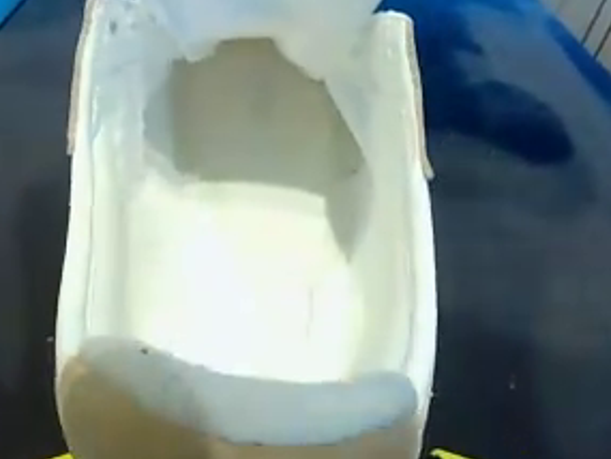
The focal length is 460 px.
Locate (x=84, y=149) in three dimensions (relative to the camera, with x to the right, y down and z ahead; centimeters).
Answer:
(-5.2, -2.0, 9.8)

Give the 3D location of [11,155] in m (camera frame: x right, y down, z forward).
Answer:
(-0.163, -0.047, 0.215)

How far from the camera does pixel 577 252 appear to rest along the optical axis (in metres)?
0.234

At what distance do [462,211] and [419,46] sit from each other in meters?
0.185

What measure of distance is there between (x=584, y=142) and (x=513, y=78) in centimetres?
8.3

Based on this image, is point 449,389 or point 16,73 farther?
point 16,73

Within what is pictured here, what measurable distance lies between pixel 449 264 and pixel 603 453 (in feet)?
0.401

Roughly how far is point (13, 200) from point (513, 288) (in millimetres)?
255

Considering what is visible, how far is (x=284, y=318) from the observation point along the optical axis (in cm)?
16.2

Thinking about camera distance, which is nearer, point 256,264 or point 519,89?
point 256,264

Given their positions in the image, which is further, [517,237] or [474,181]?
[474,181]

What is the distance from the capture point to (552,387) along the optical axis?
178 mm

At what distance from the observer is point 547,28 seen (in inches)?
18.49

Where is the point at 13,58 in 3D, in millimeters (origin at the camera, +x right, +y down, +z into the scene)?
(-217, -139, 278)

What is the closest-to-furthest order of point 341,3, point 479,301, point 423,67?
point 341,3 → point 479,301 → point 423,67

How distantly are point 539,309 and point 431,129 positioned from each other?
0.129m

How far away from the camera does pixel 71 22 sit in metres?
0.316

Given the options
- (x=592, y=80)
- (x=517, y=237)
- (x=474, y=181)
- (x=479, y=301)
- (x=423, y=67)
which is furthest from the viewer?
(x=592, y=80)

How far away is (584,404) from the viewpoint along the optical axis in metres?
0.175

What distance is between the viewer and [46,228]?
18.9 cm

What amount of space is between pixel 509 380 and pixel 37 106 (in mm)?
303

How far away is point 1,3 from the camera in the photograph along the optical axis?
0.301 metres

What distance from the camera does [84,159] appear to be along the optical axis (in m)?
0.097
